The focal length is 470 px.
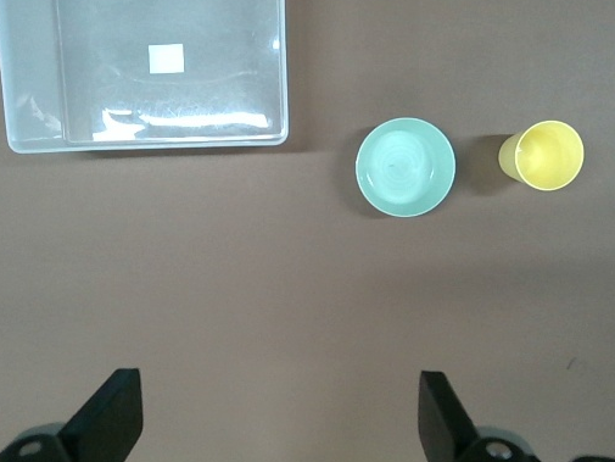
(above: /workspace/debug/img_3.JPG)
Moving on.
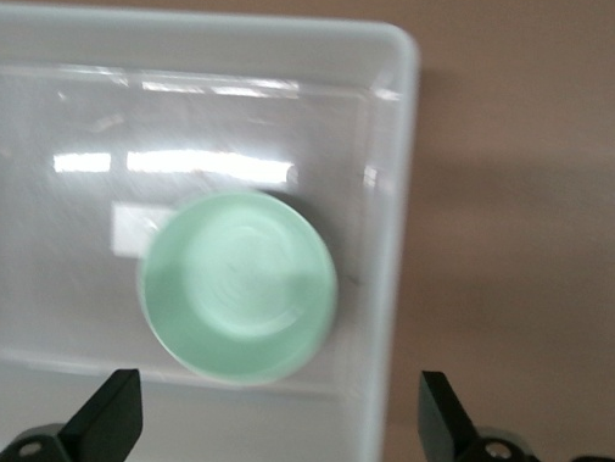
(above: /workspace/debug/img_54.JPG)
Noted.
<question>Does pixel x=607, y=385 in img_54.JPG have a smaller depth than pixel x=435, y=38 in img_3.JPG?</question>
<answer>yes</answer>
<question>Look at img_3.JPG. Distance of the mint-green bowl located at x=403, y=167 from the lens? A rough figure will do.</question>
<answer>~608 mm</answer>
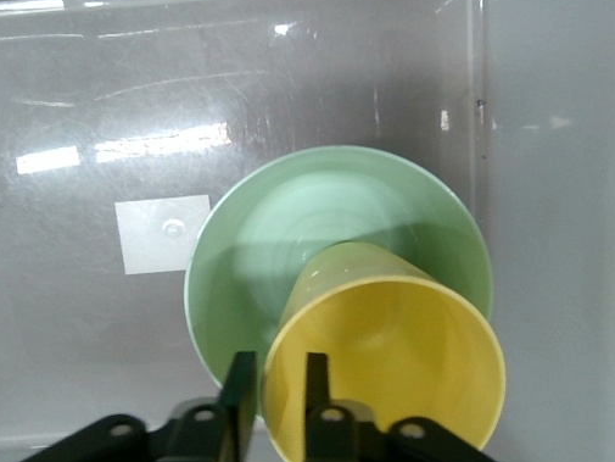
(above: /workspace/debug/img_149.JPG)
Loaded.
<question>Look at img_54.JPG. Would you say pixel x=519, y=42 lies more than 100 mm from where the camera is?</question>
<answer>yes</answer>
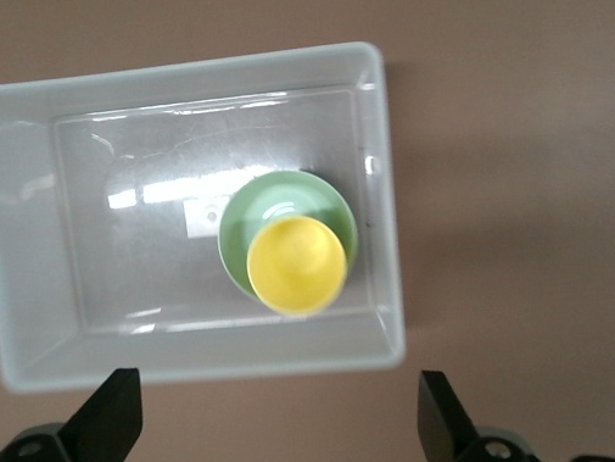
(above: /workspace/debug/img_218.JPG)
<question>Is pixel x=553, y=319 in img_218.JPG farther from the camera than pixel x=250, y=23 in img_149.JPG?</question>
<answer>yes</answer>
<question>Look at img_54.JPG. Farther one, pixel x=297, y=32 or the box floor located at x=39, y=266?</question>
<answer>the box floor located at x=39, y=266</answer>
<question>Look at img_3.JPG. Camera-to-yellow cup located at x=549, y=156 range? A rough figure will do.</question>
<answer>~572 mm</answer>
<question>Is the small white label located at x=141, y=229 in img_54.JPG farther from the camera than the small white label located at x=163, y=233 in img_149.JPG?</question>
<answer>yes</answer>
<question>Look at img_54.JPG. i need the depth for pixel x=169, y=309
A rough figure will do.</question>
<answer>~314 mm</answer>
